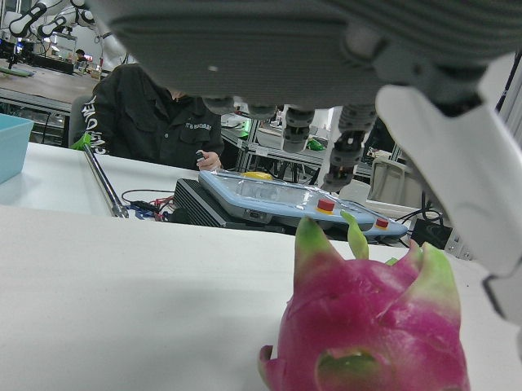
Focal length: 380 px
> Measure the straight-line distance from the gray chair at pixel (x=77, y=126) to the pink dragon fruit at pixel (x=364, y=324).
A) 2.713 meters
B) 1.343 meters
B
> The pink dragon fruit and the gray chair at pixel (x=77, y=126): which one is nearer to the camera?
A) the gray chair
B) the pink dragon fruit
B
